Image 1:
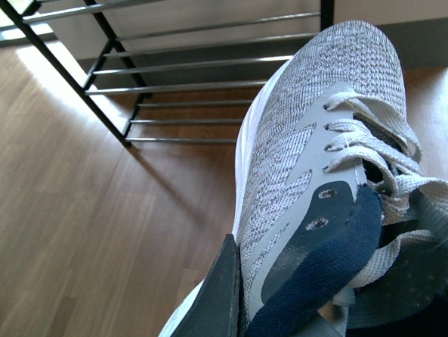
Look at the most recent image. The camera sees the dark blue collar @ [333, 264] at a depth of 5.9 centimeters.
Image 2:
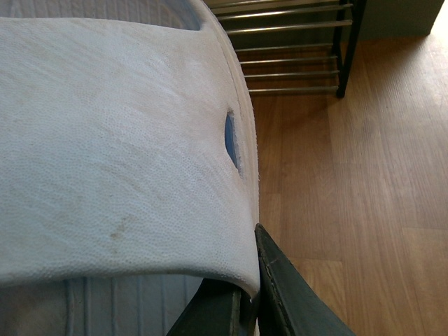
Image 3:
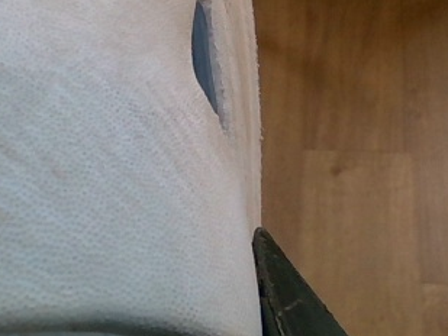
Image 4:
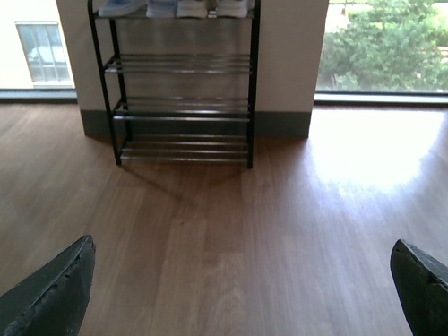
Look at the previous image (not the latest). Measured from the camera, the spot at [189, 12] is 7.6 centimeters away.
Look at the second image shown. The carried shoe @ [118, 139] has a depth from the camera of 6.0 centimeters.
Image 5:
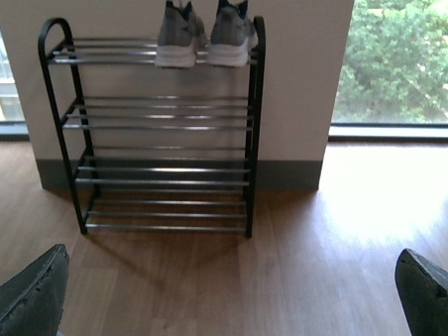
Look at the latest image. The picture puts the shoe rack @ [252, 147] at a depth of 90.6 centimeters.
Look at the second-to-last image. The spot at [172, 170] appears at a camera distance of 123.5 centimeters.
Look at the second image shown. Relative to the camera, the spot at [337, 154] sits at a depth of 58.8 centimeters.
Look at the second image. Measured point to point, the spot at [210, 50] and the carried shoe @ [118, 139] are 4.9 centimeters apart.
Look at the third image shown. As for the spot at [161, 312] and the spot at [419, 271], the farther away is the spot at [419, 271].
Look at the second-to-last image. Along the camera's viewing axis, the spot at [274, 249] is 94.1 centimeters out.
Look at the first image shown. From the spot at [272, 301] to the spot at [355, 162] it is 4.3 centimeters.
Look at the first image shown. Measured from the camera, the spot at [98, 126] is 91.8 centimeters away.
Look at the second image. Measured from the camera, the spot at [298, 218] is 52.9 centimeters away.
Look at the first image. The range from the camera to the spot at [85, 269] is 65.9 centimeters.
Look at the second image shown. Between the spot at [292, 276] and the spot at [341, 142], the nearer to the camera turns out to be the spot at [292, 276].
